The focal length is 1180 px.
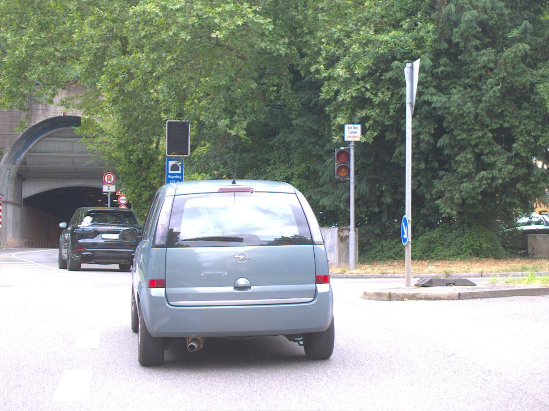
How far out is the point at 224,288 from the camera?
908 centimetres

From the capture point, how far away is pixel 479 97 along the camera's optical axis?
27165 millimetres

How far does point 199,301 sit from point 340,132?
22.7 metres

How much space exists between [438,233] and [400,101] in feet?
13.5

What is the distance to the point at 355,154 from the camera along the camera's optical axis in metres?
29.5

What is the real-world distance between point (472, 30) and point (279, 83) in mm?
6205

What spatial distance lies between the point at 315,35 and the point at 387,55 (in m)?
7.03

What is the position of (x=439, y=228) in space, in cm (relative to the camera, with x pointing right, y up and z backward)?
(440, -61, -3127)

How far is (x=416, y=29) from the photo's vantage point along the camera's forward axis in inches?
1150

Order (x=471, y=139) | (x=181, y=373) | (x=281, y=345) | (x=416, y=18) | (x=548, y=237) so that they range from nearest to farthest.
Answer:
(x=281, y=345) < (x=181, y=373) < (x=471, y=139) < (x=416, y=18) < (x=548, y=237)

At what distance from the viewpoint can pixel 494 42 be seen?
27.5 meters

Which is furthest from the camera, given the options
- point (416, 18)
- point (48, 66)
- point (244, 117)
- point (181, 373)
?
point (48, 66)

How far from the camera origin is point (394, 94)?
94.2ft

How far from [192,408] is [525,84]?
2019 centimetres

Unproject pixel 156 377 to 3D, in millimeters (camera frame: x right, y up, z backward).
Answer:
(-936, -1368, -9387)

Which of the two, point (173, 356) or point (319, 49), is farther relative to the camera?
point (319, 49)

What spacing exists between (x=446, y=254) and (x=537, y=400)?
2195cm

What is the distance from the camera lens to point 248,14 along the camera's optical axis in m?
29.2

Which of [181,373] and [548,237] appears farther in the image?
[548,237]

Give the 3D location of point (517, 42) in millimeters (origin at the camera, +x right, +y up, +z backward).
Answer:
(5728, 3812, -27616)

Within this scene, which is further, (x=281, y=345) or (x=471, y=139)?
(x=471, y=139)

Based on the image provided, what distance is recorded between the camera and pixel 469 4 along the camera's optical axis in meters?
27.2

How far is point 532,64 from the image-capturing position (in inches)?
1035
